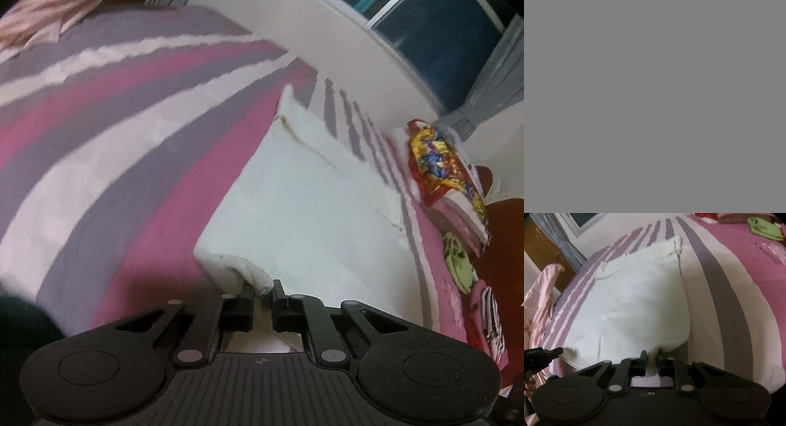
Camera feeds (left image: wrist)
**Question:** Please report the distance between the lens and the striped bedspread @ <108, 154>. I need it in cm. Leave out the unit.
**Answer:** 18.6

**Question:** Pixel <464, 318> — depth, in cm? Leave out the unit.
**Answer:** 58.4

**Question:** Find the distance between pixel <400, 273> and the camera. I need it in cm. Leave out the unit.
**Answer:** 38.9

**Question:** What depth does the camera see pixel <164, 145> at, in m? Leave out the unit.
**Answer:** 0.233

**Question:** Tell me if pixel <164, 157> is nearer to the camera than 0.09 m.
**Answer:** No

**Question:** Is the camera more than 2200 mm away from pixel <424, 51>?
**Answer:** No

